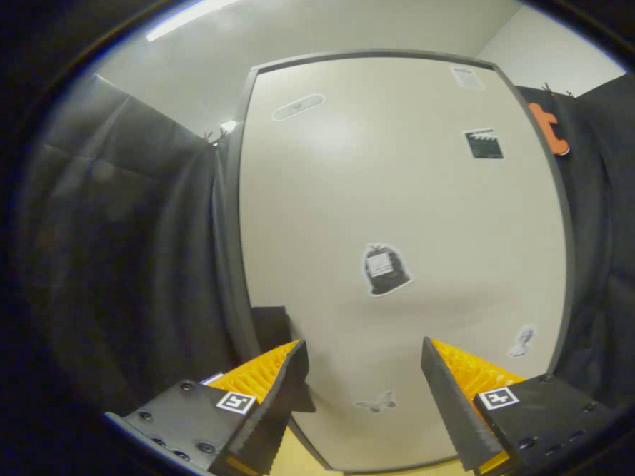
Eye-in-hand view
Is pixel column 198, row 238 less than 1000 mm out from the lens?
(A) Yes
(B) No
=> A
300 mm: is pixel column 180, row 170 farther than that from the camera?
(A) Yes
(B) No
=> A
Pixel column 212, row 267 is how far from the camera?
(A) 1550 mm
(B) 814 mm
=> B
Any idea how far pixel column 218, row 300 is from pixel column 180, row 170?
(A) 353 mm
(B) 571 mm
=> B
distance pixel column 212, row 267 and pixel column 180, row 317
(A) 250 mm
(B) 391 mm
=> A
